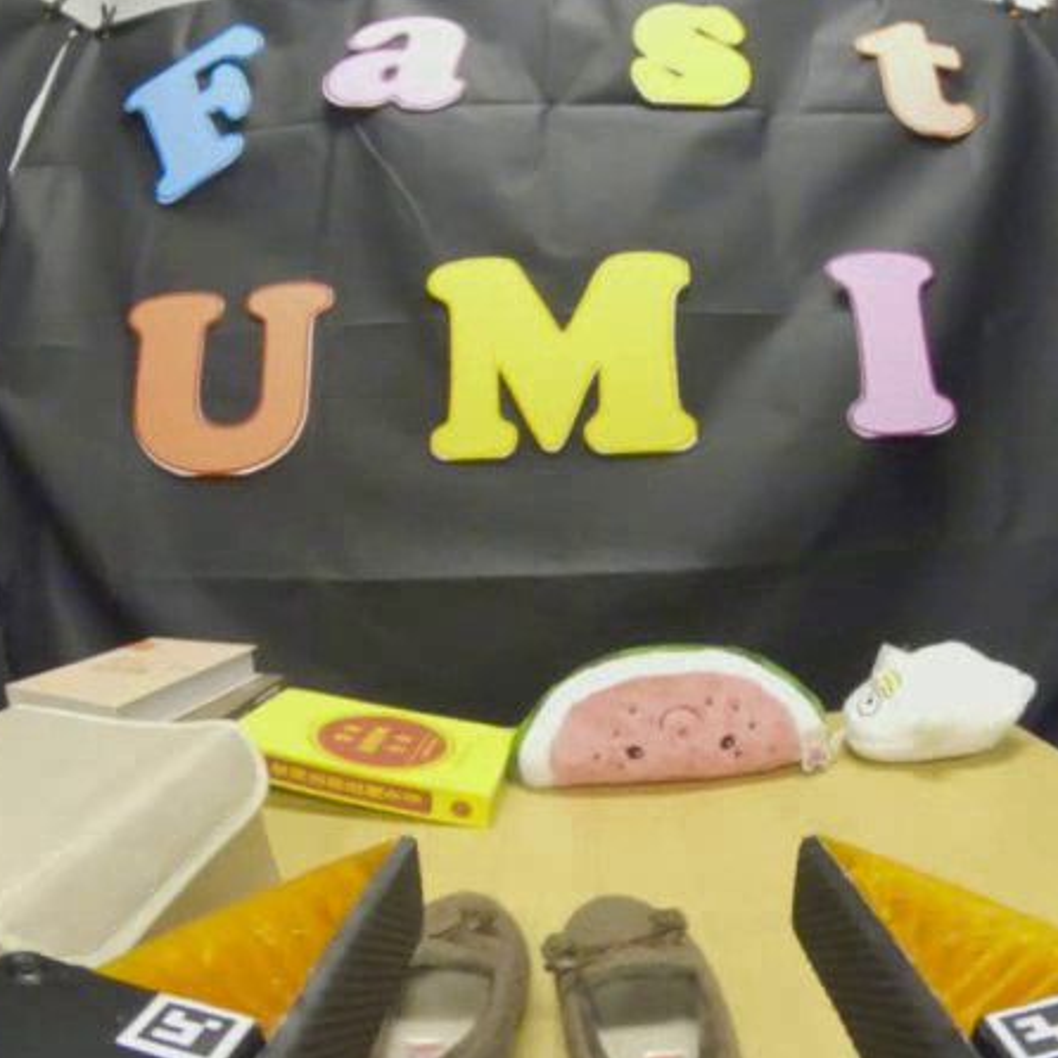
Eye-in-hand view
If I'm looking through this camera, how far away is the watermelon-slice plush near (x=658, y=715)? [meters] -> Approximately 0.680 m.
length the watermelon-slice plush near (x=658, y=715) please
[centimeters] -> Approximately 28.3 cm.
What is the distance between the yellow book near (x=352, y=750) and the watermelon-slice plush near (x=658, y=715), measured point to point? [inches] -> Approximately 11.2 in.
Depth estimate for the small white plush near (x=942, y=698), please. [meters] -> Approximately 0.666 m.
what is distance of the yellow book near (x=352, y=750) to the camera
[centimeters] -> Approximately 63.0 cm.
